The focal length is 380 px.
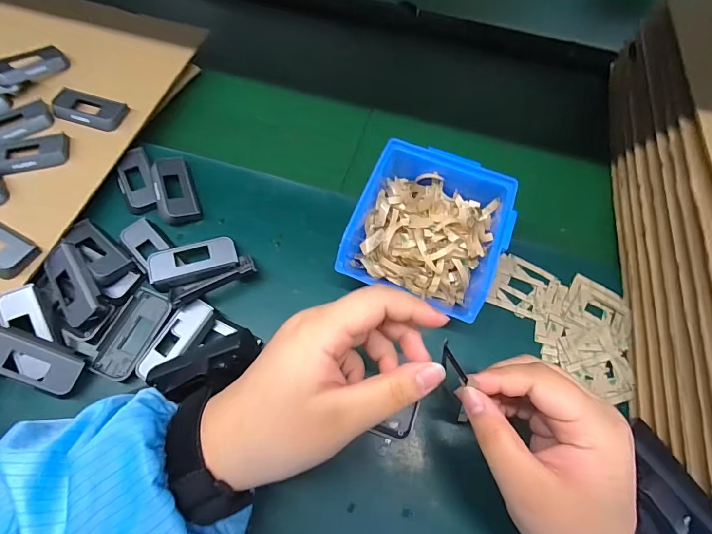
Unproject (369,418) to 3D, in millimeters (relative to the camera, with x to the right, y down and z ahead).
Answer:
(7, 77, 190)

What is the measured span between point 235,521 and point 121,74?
17.87 inches

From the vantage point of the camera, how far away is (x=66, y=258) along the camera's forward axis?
0.32 meters

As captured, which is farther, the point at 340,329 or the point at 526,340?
the point at 526,340

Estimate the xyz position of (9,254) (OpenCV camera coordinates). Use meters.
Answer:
(-0.286, -0.010, 0.311)

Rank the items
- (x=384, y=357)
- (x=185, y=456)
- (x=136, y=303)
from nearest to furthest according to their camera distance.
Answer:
(x=185, y=456) → (x=384, y=357) → (x=136, y=303)

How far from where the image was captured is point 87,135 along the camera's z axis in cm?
38.1

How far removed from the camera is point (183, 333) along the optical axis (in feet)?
1.03

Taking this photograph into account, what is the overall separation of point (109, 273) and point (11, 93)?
0.24 m

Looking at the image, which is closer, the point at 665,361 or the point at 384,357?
the point at 384,357

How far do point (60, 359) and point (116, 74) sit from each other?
0.31 meters

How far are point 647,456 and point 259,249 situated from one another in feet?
1.08

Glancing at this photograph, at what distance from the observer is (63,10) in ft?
1.50

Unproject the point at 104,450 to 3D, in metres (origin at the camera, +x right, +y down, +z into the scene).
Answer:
(-0.124, 0.091, 0.186)

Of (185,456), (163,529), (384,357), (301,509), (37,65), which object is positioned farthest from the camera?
(37,65)

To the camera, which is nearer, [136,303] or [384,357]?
[384,357]

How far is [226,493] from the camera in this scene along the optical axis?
7.59 inches

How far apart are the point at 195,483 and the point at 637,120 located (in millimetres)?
511

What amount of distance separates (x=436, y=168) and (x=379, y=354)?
18.8 centimetres

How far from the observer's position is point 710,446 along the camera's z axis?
0.24 meters

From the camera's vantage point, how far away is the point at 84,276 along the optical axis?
316 millimetres

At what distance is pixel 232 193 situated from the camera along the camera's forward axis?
376 millimetres

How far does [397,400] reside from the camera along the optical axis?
192 millimetres
